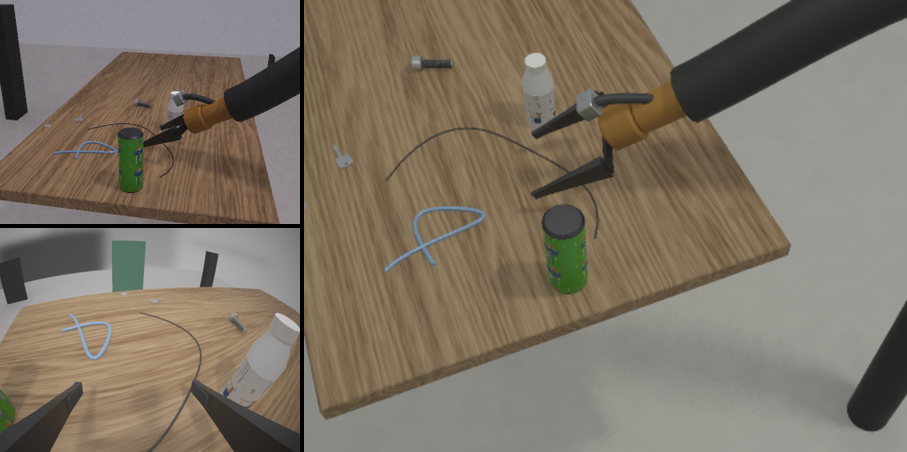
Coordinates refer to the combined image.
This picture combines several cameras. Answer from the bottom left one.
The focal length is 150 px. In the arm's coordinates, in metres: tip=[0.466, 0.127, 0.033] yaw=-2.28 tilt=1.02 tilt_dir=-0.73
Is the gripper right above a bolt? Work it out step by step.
Bolt: pixel (238, 323)
Where the gripper would land if lowered straight down: (135, 407)
Gap right in the picture ≈ 0.243 m
Gap up in the picture ≈ 0.161 m
Picture right, in the arm's axes = (cos(yaw), sin(yaw)) = (cos(-2.28), sin(-2.28)) = (-0.651, -0.759)
Picture up, in the arm's axes = (-sin(yaw), cos(yaw)) = (0.759, -0.651)
Move = gap right × picture right + gap up × picture up = 0.243 × (-0.651, -0.759) + 0.161 × (0.759, -0.651) = (-0.036, -0.289) m
Goal = tip + move = (0.466, 0.127) + (-0.036, -0.289) = (0.430, -0.162) m
Distance to move = √((-0.036)² + (-0.289)²) = 0.291 m
Lined up (within 0.02 m)? 0.291 ≥ 0.02, so no
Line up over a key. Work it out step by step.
Key: pixel (155, 301)
Where the gripper would land if lowered straight down: (135, 407)
Gap right in the picture ≈ 0.058 m
Gap up in the picture ≈ 0.284 m
Picture right, in the arm's axes = (cos(yaw), sin(yaw)) = (cos(-2.28), sin(-2.28)) = (-0.651, -0.759)
Picture up, in the arm's axes = (-sin(yaw), cos(yaw)) = (0.759, -0.651)
Move = gap right × picture right + gap up × picture up = 0.058 × (-0.651, -0.759) + 0.284 × (0.759, -0.651) = (0.178, -0.229) m
Goal = tip + move = (0.466, 0.127) + (0.178, -0.229) = (0.644, -0.102) m
Distance to move = √(0.178² + (-0.229)²) = 0.290 m
Lined up to begin with (within 0.02 m)? 0.290 ≥ 0.02, so no
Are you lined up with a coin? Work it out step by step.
Coin: pixel (123, 294)
Where the gripper would land if lowered straight down: (135, 407)
Gap right in the picture ≈ -0.028 m
Gap up in the picture ≈ 0.335 m
Picture right, in the arm's axes = (cos(yaw), sin(yaw)) = (cos(-2.28), sin(-2.28)) = (-0.651, -0.759)
Picture up, in the arm's axes = (-sin(yaw), cos(yaw)) = (0.759, -0.651)
Move = gap right × picture right + gap up × picture up = -0.028 × (-0.651, -0.759) + 0.335 × (0.759, -0.651) = (0.272, -0.197) m
Goal = tip + move = (0.466, 0.127) + (0.272, -0.197) = (0.738, -0.070) m
Distance to move = √(0.272² + (-0.197)²) = 0.336 m
Lined up (within 0.02 m)? 0.336 ≥ 0.02, so no
